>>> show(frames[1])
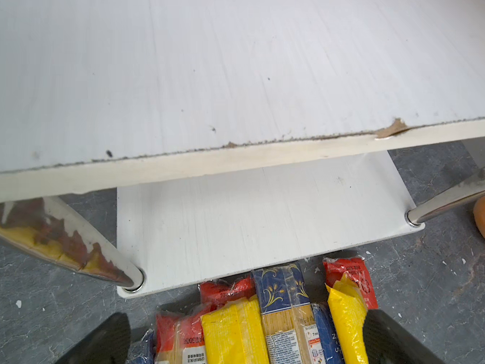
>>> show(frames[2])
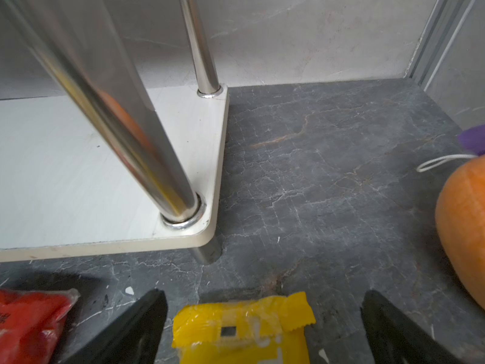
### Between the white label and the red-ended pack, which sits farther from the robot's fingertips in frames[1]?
red-ended pack

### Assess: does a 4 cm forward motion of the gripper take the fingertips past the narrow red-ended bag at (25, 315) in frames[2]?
Yes.

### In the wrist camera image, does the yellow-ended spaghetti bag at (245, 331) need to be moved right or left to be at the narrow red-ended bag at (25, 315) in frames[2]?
left

